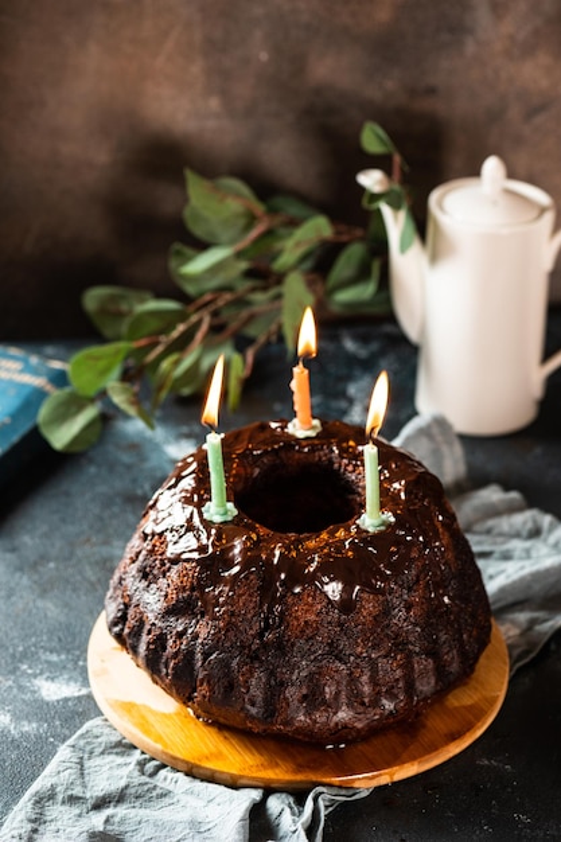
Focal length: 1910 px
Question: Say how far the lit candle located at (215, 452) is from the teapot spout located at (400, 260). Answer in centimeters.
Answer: About 34 cm

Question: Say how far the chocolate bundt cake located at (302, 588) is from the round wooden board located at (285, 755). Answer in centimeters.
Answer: About 10 cm

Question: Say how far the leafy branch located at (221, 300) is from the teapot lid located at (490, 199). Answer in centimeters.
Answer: About 23 cm

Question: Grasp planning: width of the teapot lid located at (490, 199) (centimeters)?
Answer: About 7 cm

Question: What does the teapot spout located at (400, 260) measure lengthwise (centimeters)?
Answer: About 13 cm

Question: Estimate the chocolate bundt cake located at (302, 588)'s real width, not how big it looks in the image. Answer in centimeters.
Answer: About 21 cm

